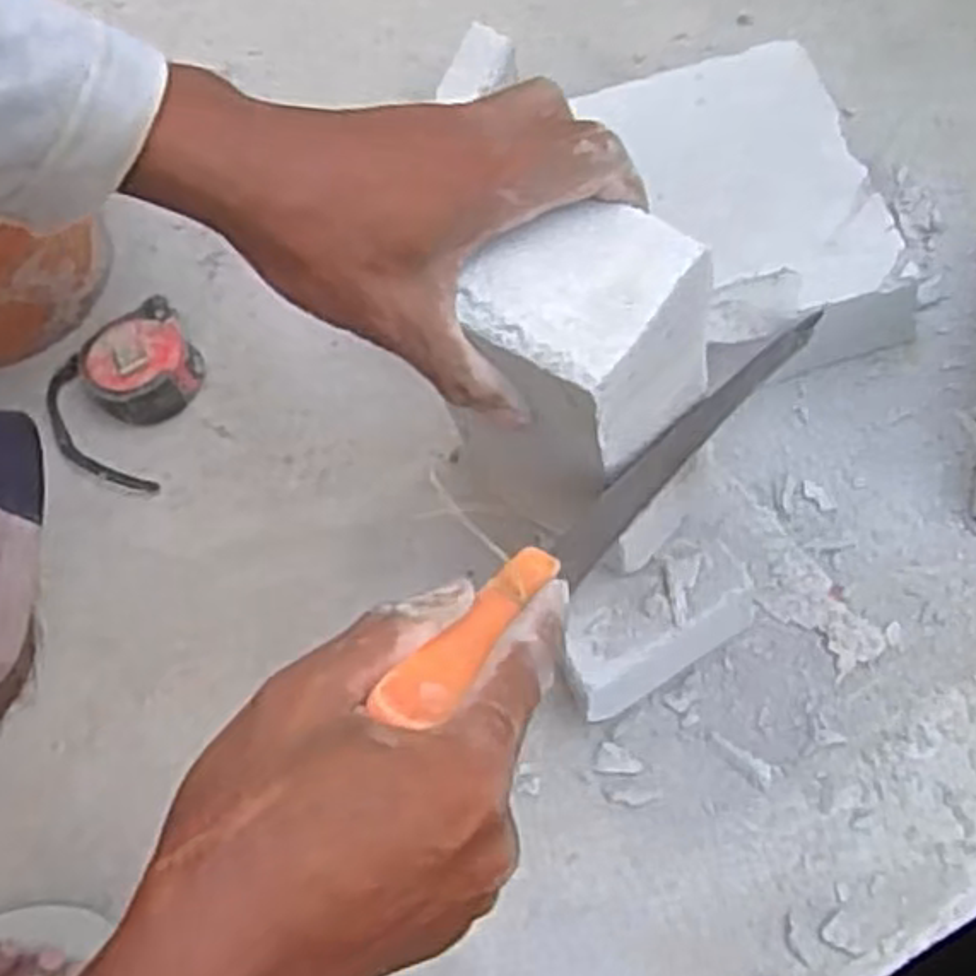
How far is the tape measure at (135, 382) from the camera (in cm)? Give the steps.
Endpoints: (163, 297), (89, 474)
True size ≈ 12.0 cm
Size in pixels = √((163 - 89)² + (474 - 297)²) = 192 px
Focal length ≈ 1090 px
Distance from the camera = focal length · true size / size in pixels = 1090 · 12.0 / 192 = 68.1 cm
